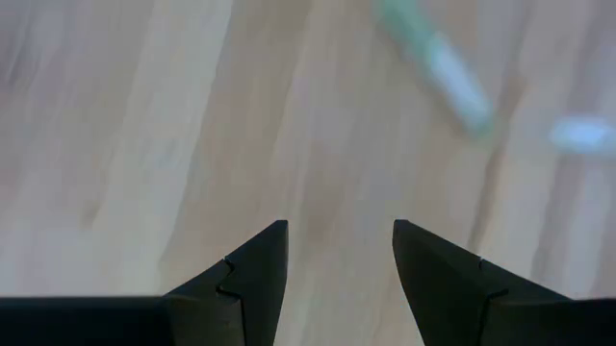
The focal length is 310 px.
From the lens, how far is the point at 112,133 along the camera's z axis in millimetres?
188

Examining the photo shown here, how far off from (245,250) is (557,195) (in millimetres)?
227

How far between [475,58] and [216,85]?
0.17 meters

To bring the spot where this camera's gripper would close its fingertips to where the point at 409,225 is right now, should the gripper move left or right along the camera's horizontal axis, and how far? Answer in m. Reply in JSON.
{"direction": "right", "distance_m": 0.022}

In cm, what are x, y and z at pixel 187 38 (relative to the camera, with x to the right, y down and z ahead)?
(-7.7, -8.6, 19.4)

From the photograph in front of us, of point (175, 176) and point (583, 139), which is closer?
point (175, 176)

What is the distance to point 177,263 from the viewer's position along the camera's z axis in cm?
18.9

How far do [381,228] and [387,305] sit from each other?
0.05 metres

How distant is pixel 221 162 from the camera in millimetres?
193

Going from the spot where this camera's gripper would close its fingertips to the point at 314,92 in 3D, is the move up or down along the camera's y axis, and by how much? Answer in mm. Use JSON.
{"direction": "up", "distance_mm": 72}

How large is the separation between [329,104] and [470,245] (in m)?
0.13

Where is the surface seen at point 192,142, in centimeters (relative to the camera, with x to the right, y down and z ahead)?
(-7.3, -2.1, 19.2)

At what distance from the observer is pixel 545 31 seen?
0.704 feet

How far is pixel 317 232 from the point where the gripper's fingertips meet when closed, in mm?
89

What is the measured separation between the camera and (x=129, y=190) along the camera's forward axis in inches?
7.40

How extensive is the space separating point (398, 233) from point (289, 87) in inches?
5.12

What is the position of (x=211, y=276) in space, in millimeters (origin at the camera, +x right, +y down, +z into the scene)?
(-21, 21, 66)

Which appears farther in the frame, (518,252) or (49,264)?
(518,252)

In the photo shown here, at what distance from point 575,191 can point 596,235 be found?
0.03m

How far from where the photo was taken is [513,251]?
20.7 centimetres

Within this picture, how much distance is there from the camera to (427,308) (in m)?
0.08

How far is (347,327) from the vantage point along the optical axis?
7.71 inches

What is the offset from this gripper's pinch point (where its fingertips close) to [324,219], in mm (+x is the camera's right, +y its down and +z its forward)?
(-1, 8, 88)

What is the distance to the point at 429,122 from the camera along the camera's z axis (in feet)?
0.67
